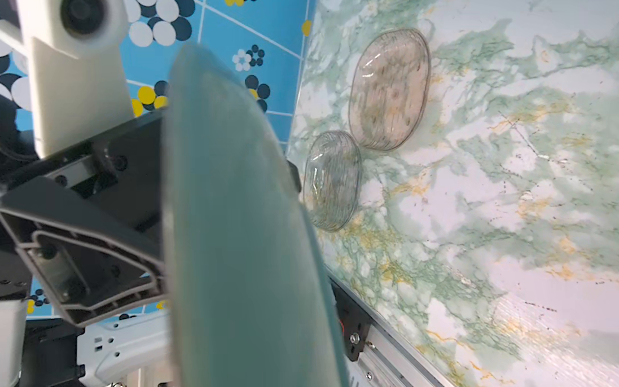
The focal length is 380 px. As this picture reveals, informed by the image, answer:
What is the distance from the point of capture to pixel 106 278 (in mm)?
179

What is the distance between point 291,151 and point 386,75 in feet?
0.857

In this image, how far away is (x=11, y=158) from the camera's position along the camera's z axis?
22.8 centimetres

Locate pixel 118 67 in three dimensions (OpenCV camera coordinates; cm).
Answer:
(-9.6, -5.9, 20.1)

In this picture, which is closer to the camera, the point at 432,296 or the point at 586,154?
the point at 586,154

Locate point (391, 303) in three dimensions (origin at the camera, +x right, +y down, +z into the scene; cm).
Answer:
(10.8, 13.4, 47.7)

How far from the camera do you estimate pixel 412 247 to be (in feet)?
1.492

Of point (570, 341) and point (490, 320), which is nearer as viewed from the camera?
point (570, 341)

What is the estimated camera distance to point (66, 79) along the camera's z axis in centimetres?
18.2

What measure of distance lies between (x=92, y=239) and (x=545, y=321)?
1.144 feet

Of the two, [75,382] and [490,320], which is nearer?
[490,320]

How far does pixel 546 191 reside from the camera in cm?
32.9

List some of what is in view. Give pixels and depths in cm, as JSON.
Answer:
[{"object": "beige plate", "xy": [390, 89], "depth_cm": 50.9}]

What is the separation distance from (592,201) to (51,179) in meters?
0.369

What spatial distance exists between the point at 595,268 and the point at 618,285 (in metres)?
0.019

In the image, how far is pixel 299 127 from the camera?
2.319ft

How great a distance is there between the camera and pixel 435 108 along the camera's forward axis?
44.3 centimetres

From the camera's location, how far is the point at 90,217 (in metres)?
0.157
